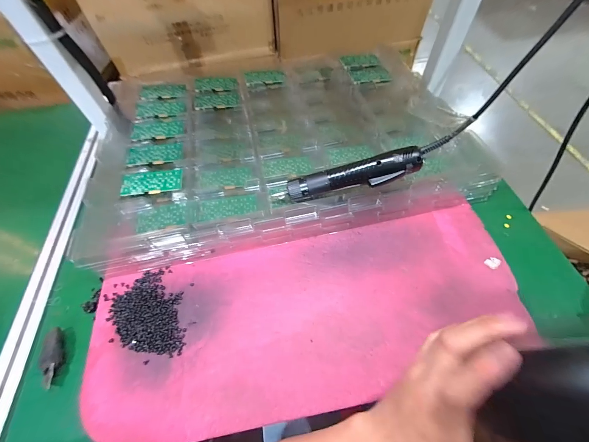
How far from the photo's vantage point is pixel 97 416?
1.062 feet

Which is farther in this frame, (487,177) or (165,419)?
(487,177)

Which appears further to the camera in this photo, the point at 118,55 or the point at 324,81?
the point at 118,55

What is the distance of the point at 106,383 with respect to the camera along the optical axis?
13.37 inches

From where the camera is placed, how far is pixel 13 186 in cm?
99.8

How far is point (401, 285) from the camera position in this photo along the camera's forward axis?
1.268 ft

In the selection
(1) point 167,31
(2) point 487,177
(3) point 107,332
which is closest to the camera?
(3) point 107,332

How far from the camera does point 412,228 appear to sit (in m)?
0.439

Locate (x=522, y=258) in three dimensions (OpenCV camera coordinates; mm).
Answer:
(363, 60, 419)

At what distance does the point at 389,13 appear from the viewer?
0.899 meters

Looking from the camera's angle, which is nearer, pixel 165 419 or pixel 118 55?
pixel 165 419

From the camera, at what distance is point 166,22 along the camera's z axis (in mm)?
784

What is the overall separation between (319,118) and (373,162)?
0.240 metres

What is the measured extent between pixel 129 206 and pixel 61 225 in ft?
0.577

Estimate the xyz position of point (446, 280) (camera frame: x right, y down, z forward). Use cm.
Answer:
(22.5, 8.8, 39.0)

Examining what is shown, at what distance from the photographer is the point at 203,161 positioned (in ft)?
1.590

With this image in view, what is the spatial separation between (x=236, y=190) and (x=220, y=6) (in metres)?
0.679

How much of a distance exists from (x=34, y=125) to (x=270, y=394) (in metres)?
1.325

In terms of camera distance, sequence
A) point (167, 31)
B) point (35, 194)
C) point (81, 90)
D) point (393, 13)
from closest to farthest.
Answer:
point (81, 90), point (167, 31), point (393, 13), point (35, 194)

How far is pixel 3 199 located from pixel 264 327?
122.3cm

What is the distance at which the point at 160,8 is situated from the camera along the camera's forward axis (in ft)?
2.473

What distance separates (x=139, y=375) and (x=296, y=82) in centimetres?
62.3

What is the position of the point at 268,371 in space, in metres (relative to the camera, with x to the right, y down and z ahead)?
(-0.033, 0.194, 0.338)
